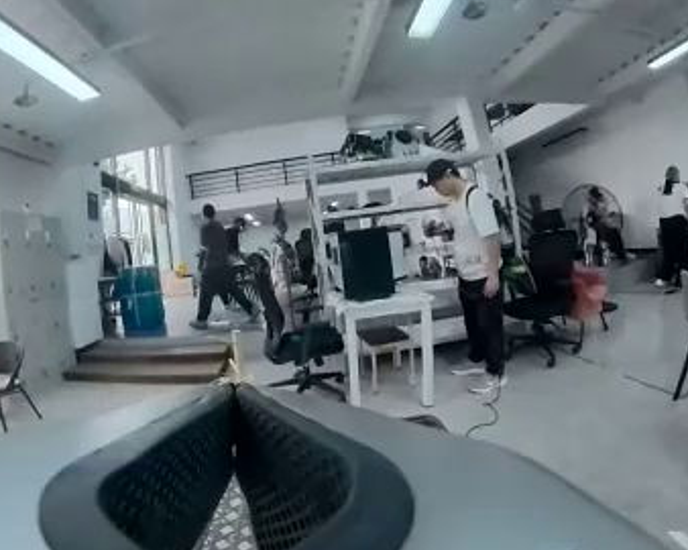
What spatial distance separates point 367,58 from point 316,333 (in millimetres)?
2184

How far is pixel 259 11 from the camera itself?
5.123ft

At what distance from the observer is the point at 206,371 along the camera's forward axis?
2.536m

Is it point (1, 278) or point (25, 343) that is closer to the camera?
point (1, 278)

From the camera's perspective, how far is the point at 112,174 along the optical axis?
3.645 m

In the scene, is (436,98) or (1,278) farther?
(436,98)

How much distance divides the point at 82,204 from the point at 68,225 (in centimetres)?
44.5

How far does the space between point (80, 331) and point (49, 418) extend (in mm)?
1286

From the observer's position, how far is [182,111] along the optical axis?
2.570 m

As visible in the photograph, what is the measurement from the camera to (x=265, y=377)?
256.7 cm

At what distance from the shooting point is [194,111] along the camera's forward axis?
2.666 m

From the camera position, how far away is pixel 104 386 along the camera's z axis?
7.051 feet

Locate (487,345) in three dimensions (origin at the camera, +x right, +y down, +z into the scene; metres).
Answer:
(1.025, 0.498, 2.233)

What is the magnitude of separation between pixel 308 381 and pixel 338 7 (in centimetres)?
268.0

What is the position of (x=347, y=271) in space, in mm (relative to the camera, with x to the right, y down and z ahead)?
(21, -18, 1965)

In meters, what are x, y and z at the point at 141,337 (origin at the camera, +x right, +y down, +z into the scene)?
(-2.362, 0.827, 3.127)

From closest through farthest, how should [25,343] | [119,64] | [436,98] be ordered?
[119,64]
[25,343]
[436,98]

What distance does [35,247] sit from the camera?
1.873m

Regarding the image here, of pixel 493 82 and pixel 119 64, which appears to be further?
pixel 493 82

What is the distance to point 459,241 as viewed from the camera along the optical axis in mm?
2192

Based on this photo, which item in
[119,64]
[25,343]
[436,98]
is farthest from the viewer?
[436,98]

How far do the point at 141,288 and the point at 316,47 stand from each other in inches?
134.78

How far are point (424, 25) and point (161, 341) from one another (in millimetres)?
3687
